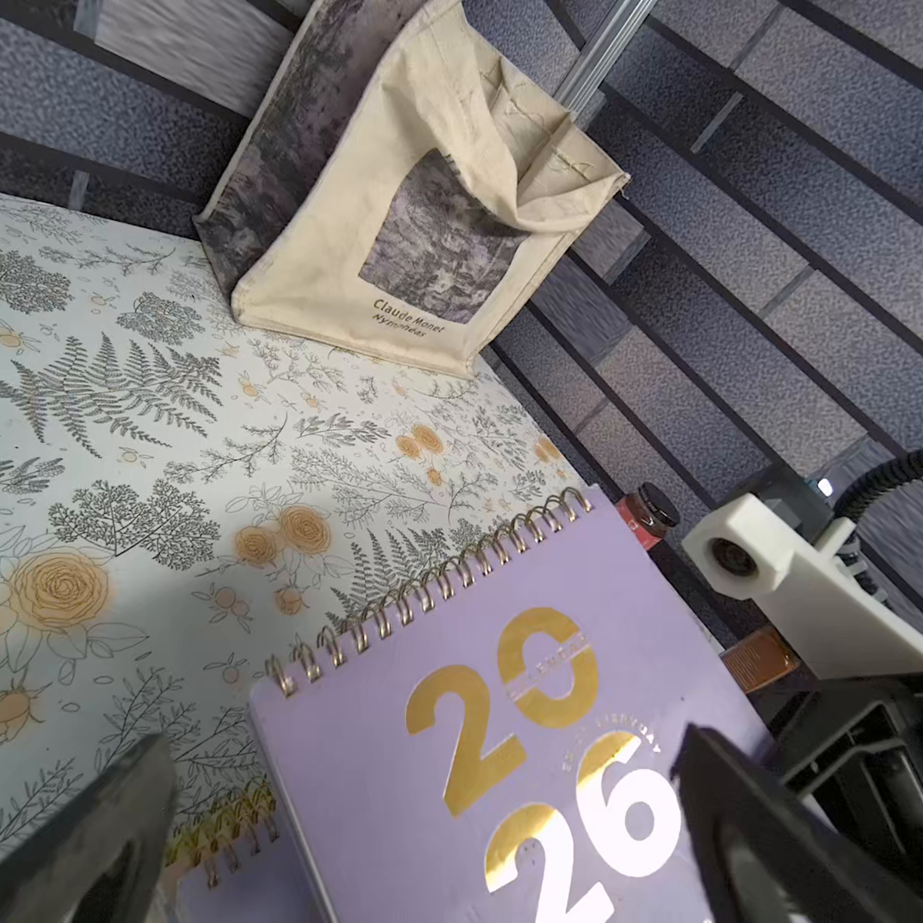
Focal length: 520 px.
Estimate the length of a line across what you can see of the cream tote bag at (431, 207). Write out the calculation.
True span ≈ 36.8 cm
Opposite edges: (325, 341), (531, 83)
Span in pixels = √((531 - 325)² + (341 - 83)²) = 330 px
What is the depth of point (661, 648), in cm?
18.9
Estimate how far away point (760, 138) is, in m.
0.636
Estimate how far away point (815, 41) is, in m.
0.595
